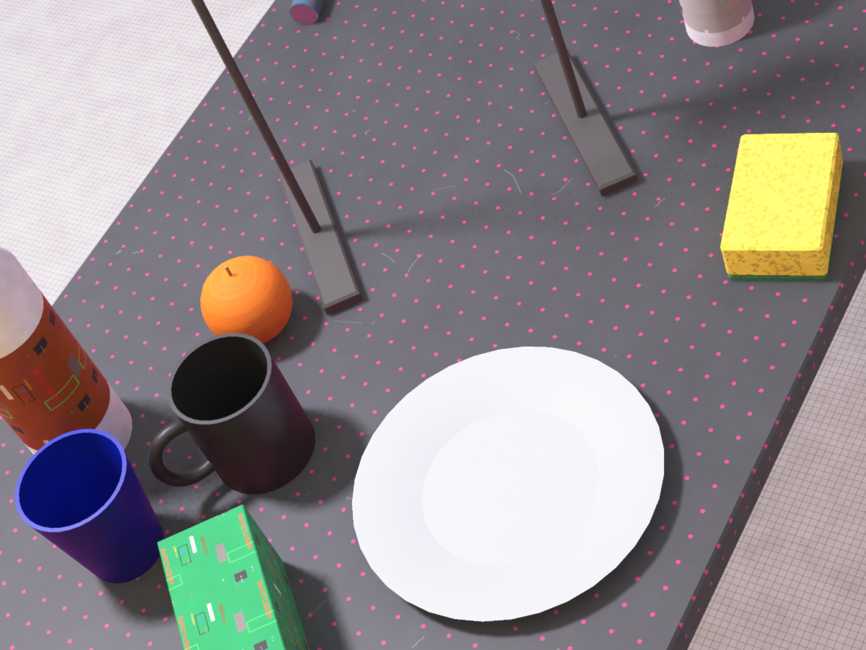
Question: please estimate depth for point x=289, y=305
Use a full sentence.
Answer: The estimated depth of point x=289, y=305 from the camera is 1.32 metres.

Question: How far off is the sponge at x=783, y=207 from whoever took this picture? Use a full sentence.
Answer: The camera sees the sponge at x=783, y=207 at a depth of 1.23 metres.

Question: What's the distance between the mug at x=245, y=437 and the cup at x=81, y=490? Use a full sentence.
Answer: Going straight from the mug at x=245, y=437 to the cup at x=81, y=490 covers 0.14 metres.

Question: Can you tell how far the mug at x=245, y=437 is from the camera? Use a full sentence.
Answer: In camera coordinates, the mug at x=245, y=437 has a depth of 1.20 metres.

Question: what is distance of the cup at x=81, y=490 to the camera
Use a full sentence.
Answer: In camera coordinates, the cup at x=81, y=490 has a depth of 1.25 metres.

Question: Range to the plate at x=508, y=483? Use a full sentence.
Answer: From the viewpoint of this photo, the plate at x=508, y=483 is 1.19 metres away.

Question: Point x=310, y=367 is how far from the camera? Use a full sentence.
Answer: Point x=310, y=367 is at a depth of 1.31 metres.

